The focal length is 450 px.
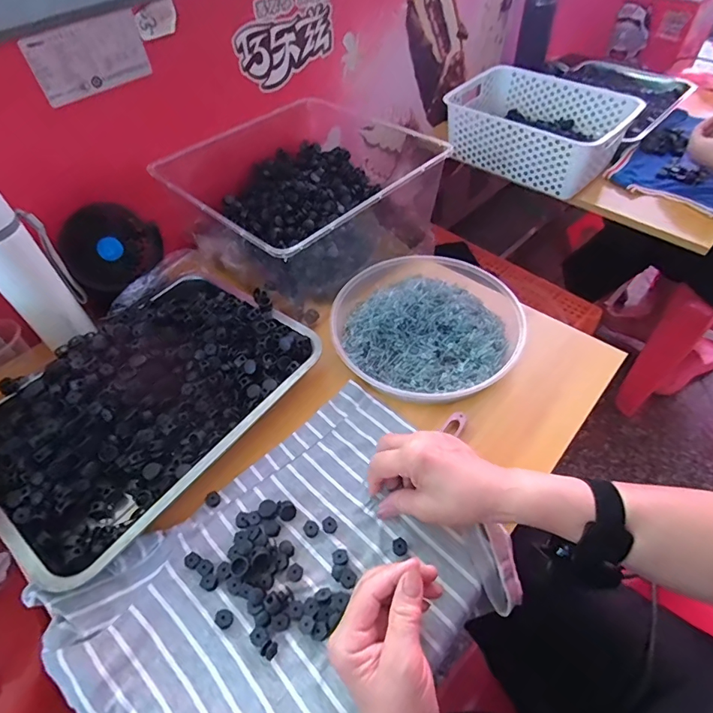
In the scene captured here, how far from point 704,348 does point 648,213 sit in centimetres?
52.6

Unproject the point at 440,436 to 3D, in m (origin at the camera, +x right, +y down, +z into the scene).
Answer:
(0.076, 0.072, 0.407)

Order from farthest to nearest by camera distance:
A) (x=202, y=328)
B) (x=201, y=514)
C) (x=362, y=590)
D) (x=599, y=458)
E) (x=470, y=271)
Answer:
(x=599, y=458) > (x=470, y=271) > (x=202, y=328) > (x=201, y=514) > (x=362, y=590)

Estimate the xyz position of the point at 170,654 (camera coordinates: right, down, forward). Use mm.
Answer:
(-152, 244, 371)

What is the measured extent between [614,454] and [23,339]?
1133 millimetres

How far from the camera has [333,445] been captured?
47.9cm

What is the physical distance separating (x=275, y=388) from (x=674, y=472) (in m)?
0.97

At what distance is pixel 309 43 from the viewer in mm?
680

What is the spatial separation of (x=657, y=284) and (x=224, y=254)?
1.24 metres

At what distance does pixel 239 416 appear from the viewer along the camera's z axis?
497mm

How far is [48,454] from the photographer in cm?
43.7

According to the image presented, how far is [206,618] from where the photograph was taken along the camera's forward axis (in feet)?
1.26

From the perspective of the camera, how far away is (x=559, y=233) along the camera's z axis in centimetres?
125.9

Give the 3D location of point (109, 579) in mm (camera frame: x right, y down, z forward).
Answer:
(-219, 198, 402)

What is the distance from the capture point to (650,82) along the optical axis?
104.9 centimetres

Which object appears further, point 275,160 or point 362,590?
point 275,160

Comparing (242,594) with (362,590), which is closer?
(362,590)

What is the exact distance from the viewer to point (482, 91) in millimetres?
924

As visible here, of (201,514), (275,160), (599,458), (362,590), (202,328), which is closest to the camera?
(362,590)

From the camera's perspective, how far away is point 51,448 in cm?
44.8

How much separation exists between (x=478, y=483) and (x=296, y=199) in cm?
47.1

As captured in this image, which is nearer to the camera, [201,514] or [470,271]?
[201,514]

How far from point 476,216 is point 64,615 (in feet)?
5.02
